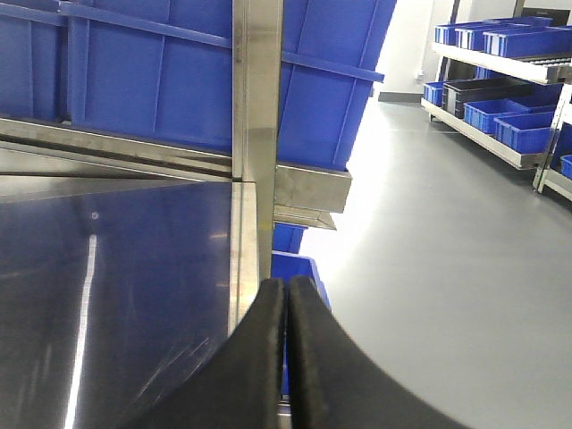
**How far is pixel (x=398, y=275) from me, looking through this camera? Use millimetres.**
~1934 mm.

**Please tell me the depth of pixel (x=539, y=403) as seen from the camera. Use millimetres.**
~1333 mm.

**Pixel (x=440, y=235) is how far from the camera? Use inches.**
~90.8 in.

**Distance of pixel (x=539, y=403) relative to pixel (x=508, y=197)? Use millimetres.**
~1752 mm.

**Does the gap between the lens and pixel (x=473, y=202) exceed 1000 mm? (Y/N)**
Y.

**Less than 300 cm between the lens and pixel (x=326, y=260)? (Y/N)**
Y.

